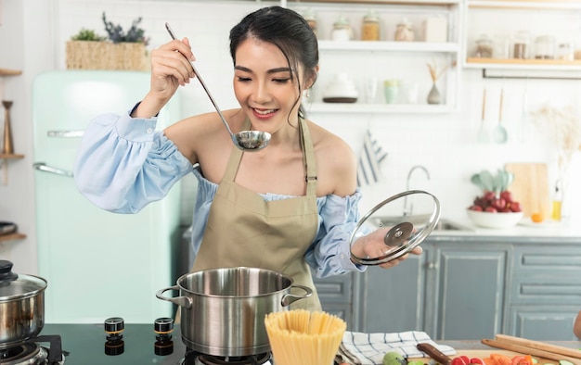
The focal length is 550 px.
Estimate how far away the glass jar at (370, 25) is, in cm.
401.2
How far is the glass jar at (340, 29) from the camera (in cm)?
398.0
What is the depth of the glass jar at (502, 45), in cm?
416.8
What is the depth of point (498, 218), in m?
3.873
